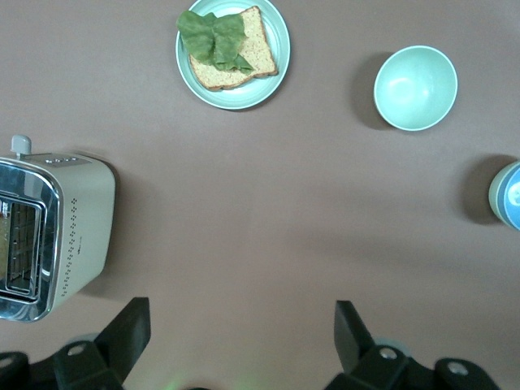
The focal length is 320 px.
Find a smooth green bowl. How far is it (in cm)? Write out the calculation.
Pixel: (416, 81)
Opposite edges: (415, 45), (415, 130)
Size in pixels = 130 - 45 = 85 px
Physical size ≈ 13.5 cm
Depth = focal length × physical size / size in pixels = 320 × 13.5 / 85 = 50.8 cm
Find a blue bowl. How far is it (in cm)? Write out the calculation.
Pixel: (504, 190)
Opposite edges: (504, 168), (504, 222)
Size in pixels = 222 - 168 = 54 px
Physical size ≈ 9.4 cm
Depth = focal length × physical size / size in pixels = 320 × 9.4 / 54 = 55.7 cm
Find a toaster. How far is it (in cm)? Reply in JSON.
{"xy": [57, 195], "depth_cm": 44.5}
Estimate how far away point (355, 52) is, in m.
0.559
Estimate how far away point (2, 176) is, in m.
0.433
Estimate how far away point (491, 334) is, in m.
0.642
